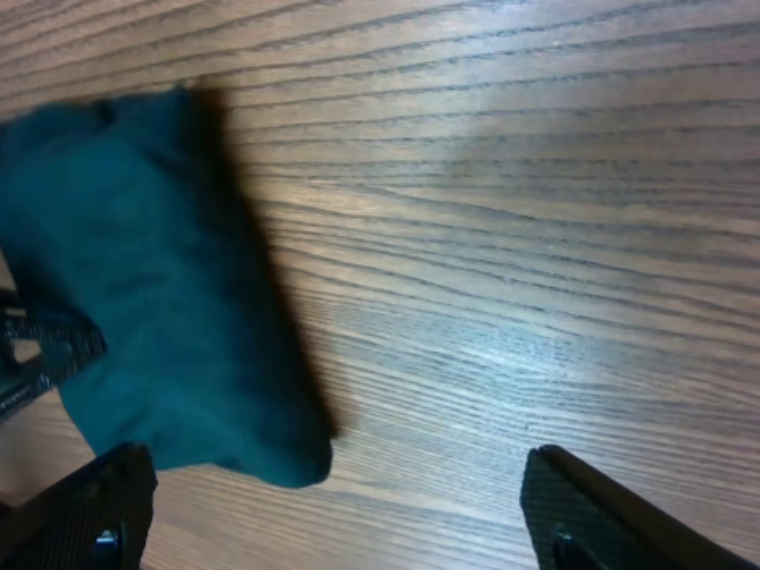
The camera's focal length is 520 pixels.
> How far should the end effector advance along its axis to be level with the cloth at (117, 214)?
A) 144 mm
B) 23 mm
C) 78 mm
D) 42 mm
A
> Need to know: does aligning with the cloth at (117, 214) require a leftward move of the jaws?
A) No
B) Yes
B
